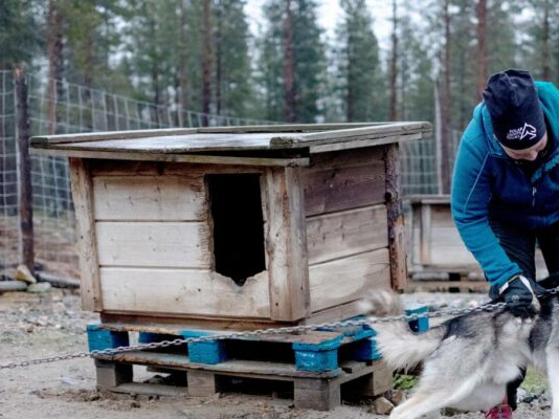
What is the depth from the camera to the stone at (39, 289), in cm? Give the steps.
Edge pixels: (27, 288), (51, 288)
Real size across the view ~ 28.4 cm
Size in the image = 51 - 27 = 24 px
Focal length ~ 880 px
Depth = focal length * real size / size in the image = 880 * 28.4 / 24 = 1041.3 cm
